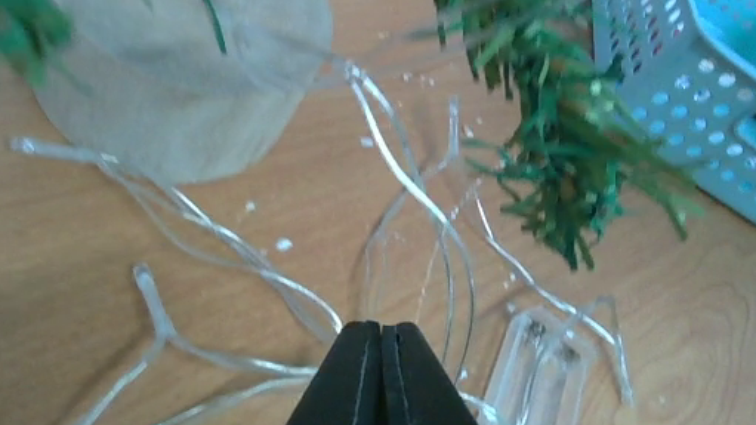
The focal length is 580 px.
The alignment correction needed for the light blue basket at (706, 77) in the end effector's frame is 17.6 cm right and 2.3 cm down.
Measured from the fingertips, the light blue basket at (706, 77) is 29.0 cm away.
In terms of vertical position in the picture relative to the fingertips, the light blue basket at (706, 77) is further up.
